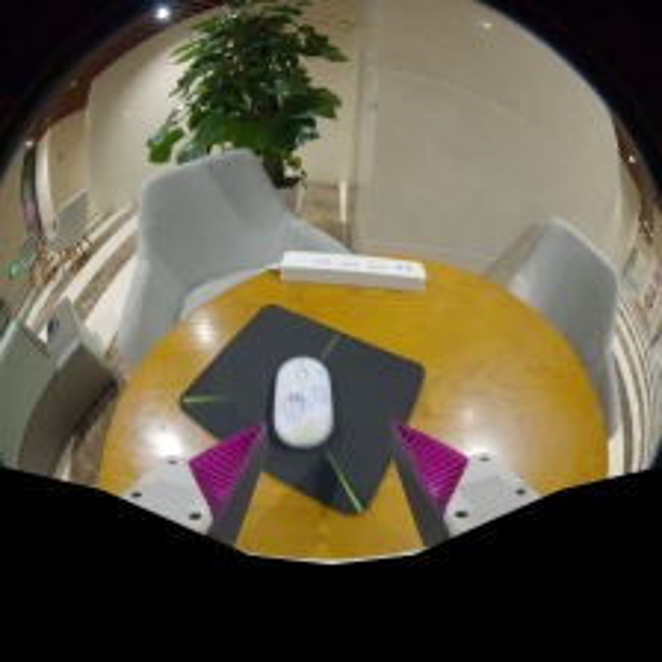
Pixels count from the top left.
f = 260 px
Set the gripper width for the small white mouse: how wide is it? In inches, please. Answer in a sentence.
In reality, the small white mouse is 2.1 inches wide.
